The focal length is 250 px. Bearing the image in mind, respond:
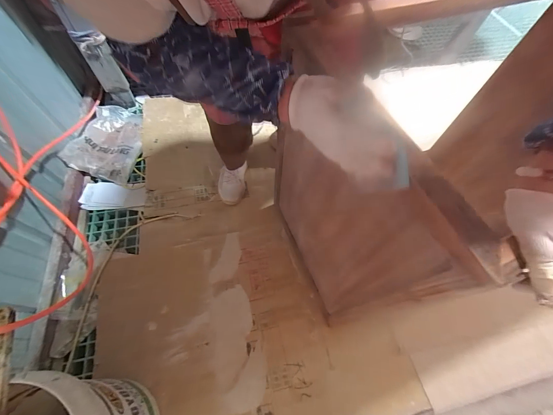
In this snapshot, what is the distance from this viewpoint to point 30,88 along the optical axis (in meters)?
0.857

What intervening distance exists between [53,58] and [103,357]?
1.153 m

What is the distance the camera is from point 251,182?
1040 mm

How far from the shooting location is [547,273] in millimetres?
196

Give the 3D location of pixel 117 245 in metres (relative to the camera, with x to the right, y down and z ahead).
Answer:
(-0.561, 0.133, 0.869)

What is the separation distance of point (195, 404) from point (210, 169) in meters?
0.798

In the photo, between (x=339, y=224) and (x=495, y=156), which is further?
(x=495, y=156)

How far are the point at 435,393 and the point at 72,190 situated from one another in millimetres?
1376

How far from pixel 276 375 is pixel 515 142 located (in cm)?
99.5

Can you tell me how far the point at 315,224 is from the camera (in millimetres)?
613

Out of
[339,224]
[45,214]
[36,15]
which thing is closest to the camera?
[339,224]

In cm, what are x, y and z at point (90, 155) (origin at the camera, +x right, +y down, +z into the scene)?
(-72.9, -20.4, 96.8)

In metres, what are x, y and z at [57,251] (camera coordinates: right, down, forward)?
(-0.694, 0.139, 0.784)

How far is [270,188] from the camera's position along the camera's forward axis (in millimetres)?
1043

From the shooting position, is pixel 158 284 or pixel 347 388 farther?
pixel 158 284

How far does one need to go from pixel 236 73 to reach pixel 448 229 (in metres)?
0.300

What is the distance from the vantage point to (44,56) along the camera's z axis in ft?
3.125

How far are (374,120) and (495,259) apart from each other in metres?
0.170

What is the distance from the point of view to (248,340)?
0.725m

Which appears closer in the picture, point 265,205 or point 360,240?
point 360,240

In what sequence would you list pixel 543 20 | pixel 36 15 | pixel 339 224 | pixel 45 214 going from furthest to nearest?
pixel 36 15
pixel 45 214
pixel 543 20
pixel 339 224

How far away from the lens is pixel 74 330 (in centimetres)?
70.0

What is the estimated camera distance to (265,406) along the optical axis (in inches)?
25.65
